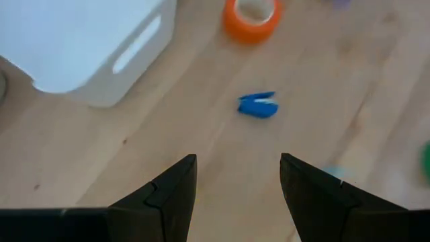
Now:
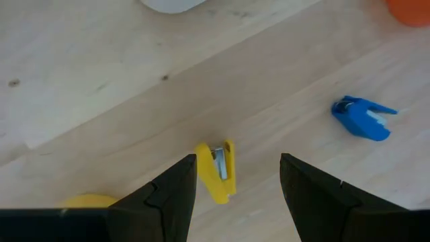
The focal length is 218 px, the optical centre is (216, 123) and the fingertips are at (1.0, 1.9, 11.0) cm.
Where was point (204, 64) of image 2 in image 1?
[145, 122]
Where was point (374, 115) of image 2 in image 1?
[262, 100]
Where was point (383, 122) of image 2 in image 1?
[270, 101]
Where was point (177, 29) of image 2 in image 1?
[120, 111]
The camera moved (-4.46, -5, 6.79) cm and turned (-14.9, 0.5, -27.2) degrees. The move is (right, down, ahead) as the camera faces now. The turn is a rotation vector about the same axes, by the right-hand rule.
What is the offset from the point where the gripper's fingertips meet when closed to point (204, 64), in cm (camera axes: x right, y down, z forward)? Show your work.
Same point in image 1: (145, 122)
Lens distortion: small
Corrected for the turn = (145, 122) rotated by (14.9, -0.5, 27.2) degrees = (162, 31)
Shift in x = 162 - 204 = -42 px
Pixels from centre = 162 - 216 = -54 px
Depth = (focal length × move right - pixels from centre × move ahead) / shift = (218 × (-4.46) - (-54) × 6.79) / (-42) = (-972.28 - (-366.66)) / (-42) = -605.62 / (-42) = 14.4 cm
Right of the camera = (x - centre x) × depth / focal length = (204 - 216) × 14.4 / 218 = -0.8 cm
Down from the camera = (y - centre y) × depth / focal length = (64 - 123) × 14.4 / 218 = -3.9 cm
Offset = (right, down, depth) - fingertips = (-0.8, -3.9, 14.4) - (1.0, 1.9, 11.0) = (-1.8, -5.8, 3.4) cm
Between the fingers? no
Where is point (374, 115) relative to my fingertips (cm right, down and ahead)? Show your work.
Same point in image 1: (262, 100)
Lens distortion: small
Corrected for the turn = (262, 100) rotated by (14.9, -0.5, 27.2) degrees = (282, 67)
Shift in x = 282 - 374 = -92 px
Pixels from centre = 282 - 216 = 66 px
Depth = (focal length × move right - pixels from centre × move ahead) / shift = (218 × (-4.46) - 66 × 6.79) / (-92) = (-972.28 - 448.14) / (-92) = -1420.42 / (-92) = 15.4 cm
Right of the camera = (x - centre x) × depth / focal length = (374 - 216) × 15.4 / 218 = 11.2 cm
Down from the camera = (y - centre y) × depth / focal length = (115 - 123) × 15.4 / 218 = -0.6 cm
Offset = (right, down, depth) - fingertips = (11.2, -0.6, 15.4) - (1.0, 1.9, 11.0) = (10.2, -2.5, 4.4) cm
Between the fingers? no
